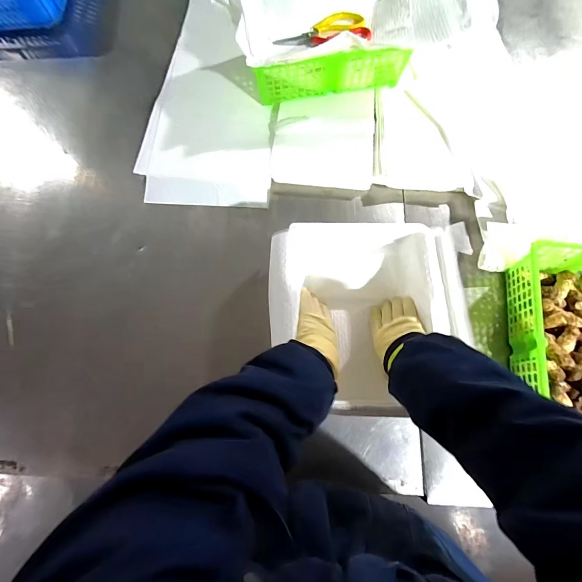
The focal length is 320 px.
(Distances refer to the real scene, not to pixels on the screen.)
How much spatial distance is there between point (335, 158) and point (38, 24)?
33.33 inches

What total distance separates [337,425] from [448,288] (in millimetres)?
288

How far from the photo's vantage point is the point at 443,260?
492 mm

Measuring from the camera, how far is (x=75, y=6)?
842mm

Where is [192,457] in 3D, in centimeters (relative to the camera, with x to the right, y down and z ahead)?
(-7.6, 12.9, 24.7)

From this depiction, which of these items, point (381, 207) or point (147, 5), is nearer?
point (381, 207)

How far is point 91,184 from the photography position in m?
0.713

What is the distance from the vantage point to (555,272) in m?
0.589

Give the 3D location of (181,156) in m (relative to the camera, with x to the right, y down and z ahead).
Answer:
(-0.236, -0.290, 0.691)

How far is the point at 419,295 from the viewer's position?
511mm

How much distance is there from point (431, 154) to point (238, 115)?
436mm

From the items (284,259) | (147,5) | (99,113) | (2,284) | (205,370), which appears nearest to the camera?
(284,259)

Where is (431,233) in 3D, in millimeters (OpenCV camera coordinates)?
(225, -93, 512)

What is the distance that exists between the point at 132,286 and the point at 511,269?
28.69 inches

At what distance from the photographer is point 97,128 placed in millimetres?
746

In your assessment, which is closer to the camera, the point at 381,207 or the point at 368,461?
the point at 368,461

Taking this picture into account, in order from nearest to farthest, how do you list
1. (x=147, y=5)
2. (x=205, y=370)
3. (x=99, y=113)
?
(x=205, y=370), (x=99, y=113), (x=147, y=5)

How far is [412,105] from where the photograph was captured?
701 mm

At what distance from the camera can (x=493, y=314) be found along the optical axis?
601 mm

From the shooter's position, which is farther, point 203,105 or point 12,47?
point 12,47

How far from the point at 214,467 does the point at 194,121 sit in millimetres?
728

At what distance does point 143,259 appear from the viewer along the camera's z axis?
2.120 feet

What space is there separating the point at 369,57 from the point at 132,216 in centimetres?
57.2
